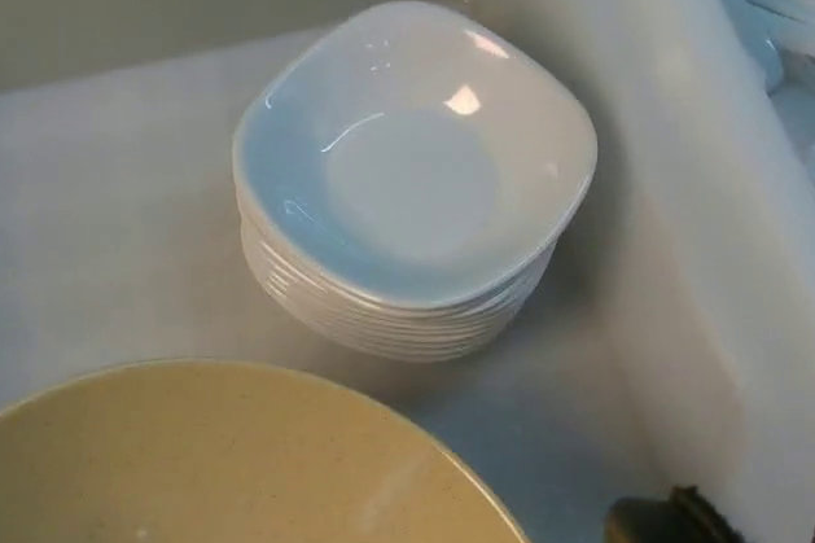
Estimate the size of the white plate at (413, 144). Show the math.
Actual span ≈ 12.6 cm
Edges: (292, 66), (540, 252)
Apparent span = √((540 - 292)² + (252 - 66)²) = 310 px
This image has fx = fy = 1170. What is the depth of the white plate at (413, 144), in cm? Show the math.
Distance = focal length · actual span / apparent span = 1170 · 12.6 / 310 = 47.6 cm
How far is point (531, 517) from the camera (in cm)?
47.6
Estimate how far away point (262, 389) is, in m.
0.387
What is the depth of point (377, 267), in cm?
44.3
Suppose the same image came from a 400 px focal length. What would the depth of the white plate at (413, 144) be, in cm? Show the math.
Distance = focal length · actual span / apparent span = 400 · 12.6 / 310 = 16.3 cm
